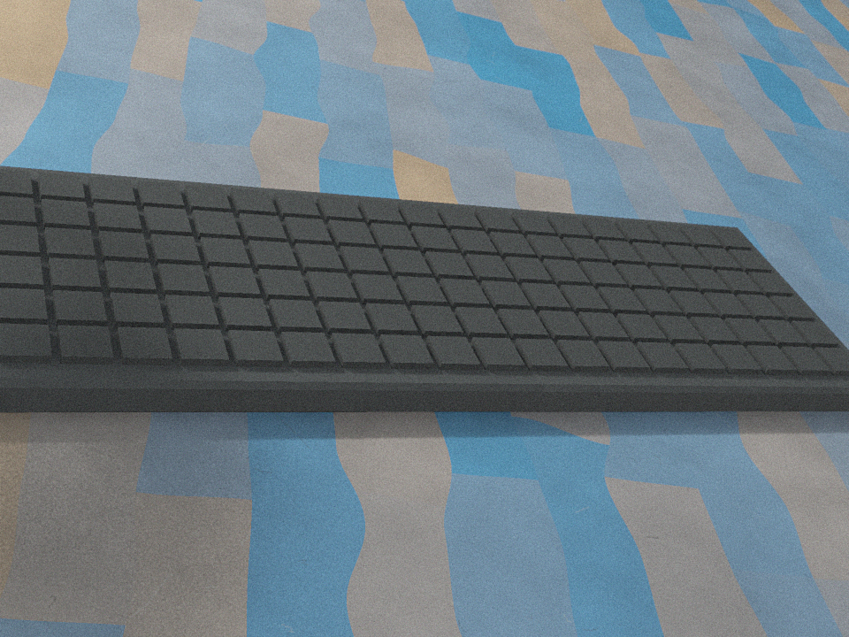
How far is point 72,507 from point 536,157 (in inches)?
14.27

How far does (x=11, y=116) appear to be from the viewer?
50.2 centimetres

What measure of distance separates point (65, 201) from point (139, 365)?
93mm

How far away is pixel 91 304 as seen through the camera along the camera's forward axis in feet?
1.27

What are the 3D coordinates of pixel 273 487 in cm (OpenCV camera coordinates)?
(-4.8, 5.4, 36.6)

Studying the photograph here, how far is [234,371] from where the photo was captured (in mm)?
385

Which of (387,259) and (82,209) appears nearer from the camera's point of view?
(82,209)

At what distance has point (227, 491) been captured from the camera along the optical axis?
0.36 metres

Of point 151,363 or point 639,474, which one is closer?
point 151,363

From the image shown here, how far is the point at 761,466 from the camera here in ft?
1.49

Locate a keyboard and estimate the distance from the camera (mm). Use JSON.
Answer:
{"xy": [385, 306], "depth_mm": 436}

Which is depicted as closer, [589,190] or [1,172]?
[1,172]

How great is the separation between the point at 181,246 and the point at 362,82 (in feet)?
0.79

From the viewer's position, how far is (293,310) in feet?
1.37

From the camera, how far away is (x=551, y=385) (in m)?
0.43

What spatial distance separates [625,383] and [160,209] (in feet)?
0.64

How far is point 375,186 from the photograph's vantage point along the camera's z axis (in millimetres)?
547

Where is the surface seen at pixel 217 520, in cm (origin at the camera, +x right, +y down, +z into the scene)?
(-6.3, 6.1, 34.8)
